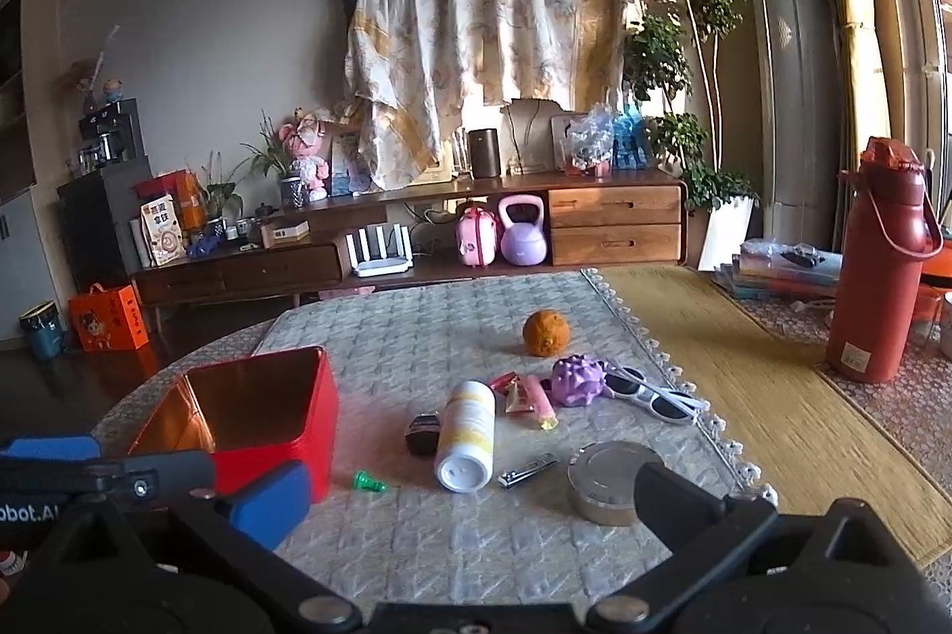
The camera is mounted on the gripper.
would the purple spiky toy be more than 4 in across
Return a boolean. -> false
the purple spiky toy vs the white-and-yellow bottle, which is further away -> the purple spiky toy
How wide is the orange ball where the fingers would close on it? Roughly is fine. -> about 2 in
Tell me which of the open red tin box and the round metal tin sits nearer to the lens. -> the round metal tin
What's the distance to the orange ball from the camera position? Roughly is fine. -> about 22 in
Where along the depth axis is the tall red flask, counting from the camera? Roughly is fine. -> about 15 in
